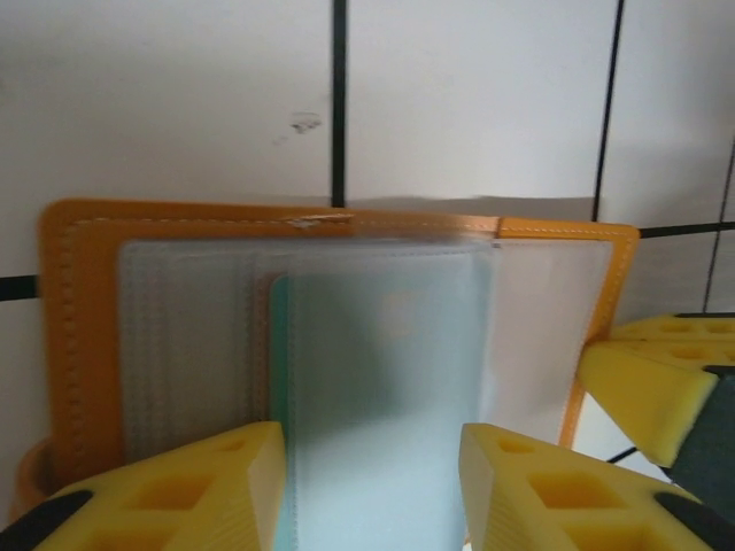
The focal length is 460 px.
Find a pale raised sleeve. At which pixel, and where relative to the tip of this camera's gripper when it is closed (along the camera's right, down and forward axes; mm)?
[379, 357], offset (2, -17, 5)

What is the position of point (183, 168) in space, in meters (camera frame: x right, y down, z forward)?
(-0.034, -0.020, 0.084)

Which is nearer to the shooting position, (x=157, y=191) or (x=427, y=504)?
(x=157, y=191)

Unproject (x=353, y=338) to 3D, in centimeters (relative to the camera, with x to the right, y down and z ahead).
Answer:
(-0.3, 1.3, 9.5)

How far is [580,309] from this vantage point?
0.486ft

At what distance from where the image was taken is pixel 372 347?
0.321ft

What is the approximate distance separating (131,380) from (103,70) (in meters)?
0.054

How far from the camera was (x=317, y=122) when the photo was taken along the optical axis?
9.6 cm

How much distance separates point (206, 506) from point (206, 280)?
39mm

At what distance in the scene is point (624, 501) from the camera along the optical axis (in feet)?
0.204

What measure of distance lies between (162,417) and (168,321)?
0.019m

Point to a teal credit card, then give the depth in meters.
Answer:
(278,392), 0.092 meters

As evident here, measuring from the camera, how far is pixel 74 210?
2.95 inches

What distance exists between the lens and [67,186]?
0.246 ft

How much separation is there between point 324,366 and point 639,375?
10.2 centimetres

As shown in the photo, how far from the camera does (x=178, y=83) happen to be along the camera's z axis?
0.081 meters

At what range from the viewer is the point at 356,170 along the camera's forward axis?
10.3 cm

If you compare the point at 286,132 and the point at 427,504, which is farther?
the point at 427,504

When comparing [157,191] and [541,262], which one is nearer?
[157,191]
